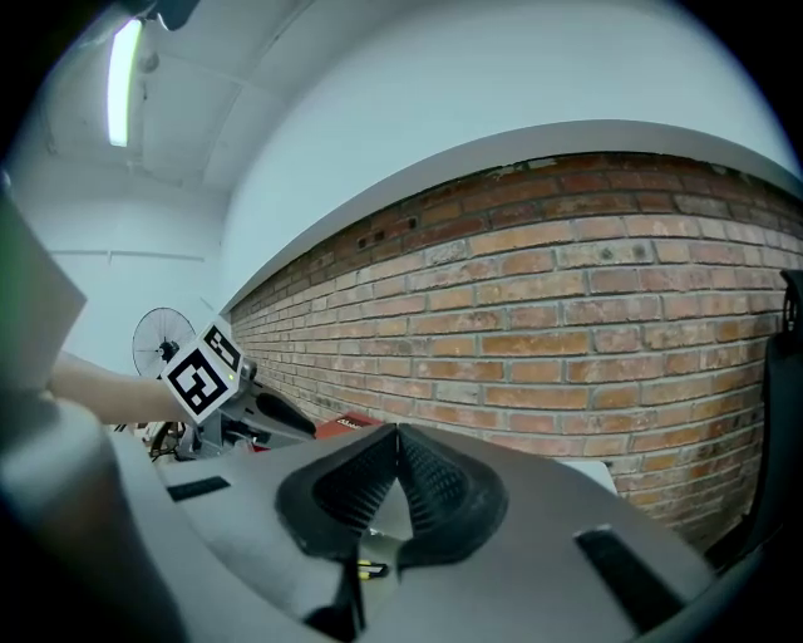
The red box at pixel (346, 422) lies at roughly fifty-four centimetres from the camera.
